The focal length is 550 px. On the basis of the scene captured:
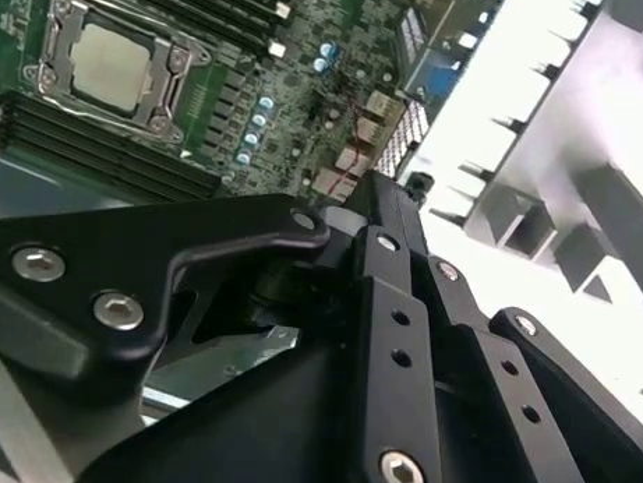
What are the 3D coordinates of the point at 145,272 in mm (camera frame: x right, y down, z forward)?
(-25, 5, 81)

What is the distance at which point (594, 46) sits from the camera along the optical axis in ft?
1.056

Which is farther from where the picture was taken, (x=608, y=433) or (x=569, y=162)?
(x=569, y=162)

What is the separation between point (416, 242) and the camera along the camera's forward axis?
13.5 centimetres

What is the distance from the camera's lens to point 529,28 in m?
0.168

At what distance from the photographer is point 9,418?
0.072m

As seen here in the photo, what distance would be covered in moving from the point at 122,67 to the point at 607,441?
0.322 m

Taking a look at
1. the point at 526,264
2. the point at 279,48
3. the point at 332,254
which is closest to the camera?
the point at 332,254

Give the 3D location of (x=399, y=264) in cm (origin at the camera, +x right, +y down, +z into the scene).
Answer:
(1.6, 0.5, 11.6)

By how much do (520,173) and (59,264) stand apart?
0.345 metres

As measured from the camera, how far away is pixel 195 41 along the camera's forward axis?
32.5 centimetres

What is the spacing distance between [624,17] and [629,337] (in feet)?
0.878

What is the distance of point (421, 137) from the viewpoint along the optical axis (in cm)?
19.2

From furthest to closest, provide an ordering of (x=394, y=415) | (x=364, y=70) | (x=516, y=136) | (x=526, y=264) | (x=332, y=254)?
(x=526, y=264) → (x=516, y=136) → (x=364, y=70) → (x=332, y=254) → (x=394, y=415)

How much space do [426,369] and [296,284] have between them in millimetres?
35

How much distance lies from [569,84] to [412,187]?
0.646 ft

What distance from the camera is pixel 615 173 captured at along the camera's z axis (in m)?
0.353

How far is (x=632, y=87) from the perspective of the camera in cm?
33.2

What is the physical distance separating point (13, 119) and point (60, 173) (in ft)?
0.145

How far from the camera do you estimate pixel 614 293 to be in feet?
1.373

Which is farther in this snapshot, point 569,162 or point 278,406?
point 569,162

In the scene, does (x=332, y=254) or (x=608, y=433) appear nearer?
(x=608, y=433)

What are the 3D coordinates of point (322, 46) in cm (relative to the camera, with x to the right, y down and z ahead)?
(0.1, -11.2, 31.5)
